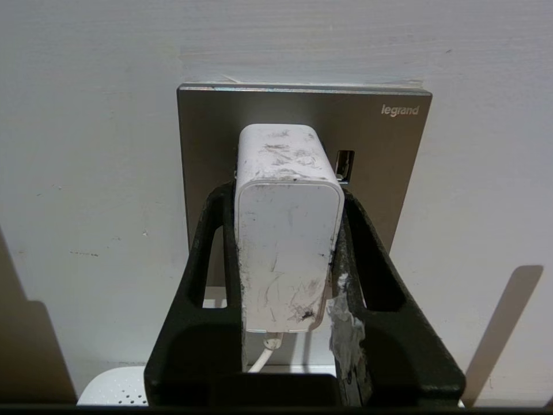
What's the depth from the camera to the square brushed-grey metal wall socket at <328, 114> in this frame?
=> Close to 14.0 cm.
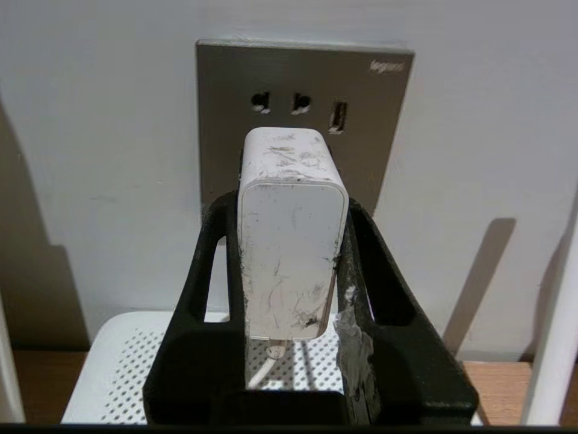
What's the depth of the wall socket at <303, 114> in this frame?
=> Close to 17.6 cm.
